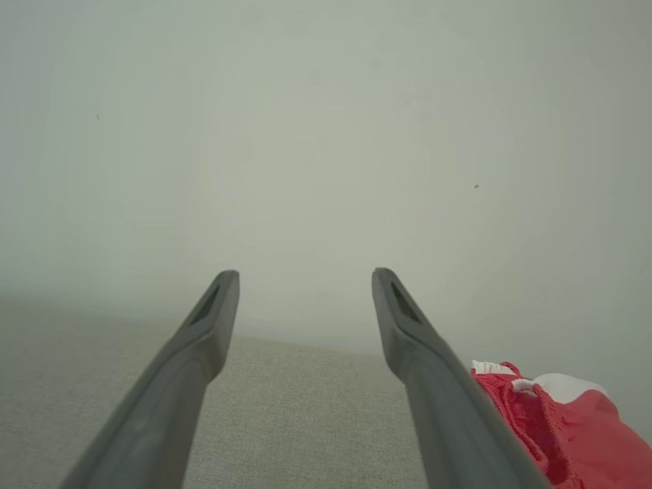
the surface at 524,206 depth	49.3 cm
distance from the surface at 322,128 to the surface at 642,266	52.8 cm
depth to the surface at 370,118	48.1 cm
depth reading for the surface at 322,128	48.9 cm
